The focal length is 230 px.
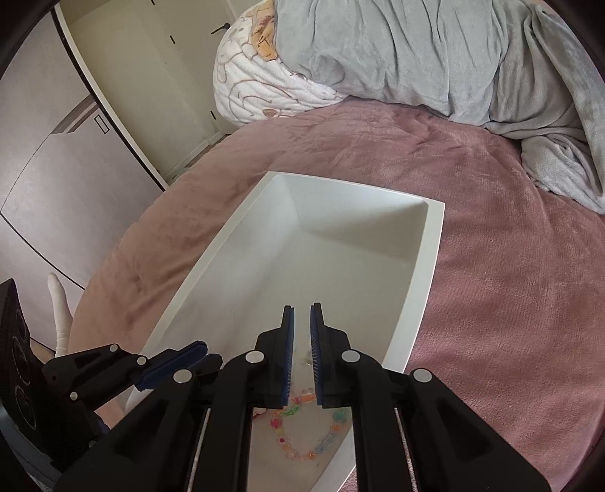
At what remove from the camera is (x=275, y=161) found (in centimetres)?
40.2

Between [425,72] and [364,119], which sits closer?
[425,72]

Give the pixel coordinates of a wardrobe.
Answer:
[57,170]

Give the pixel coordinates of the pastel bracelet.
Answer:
(303,450)

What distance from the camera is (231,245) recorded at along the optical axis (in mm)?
209

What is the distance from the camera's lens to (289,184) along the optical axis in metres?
0.244

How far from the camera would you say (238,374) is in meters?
0.067

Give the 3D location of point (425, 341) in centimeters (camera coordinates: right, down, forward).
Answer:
(11.8, 8.6, 18.7)

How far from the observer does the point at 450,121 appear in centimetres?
37.1

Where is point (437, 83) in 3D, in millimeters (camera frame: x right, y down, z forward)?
(266, -331, 310)

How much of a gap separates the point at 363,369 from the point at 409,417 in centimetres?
2.4

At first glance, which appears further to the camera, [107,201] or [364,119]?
[107,201]

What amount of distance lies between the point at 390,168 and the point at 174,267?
36.4 cm

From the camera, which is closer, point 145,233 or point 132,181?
point 145,233

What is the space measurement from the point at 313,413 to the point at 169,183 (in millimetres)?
2167

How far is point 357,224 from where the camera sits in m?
0.241

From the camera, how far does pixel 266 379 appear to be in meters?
0.069

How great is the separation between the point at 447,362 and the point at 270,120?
23.36 inches

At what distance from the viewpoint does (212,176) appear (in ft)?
1.350
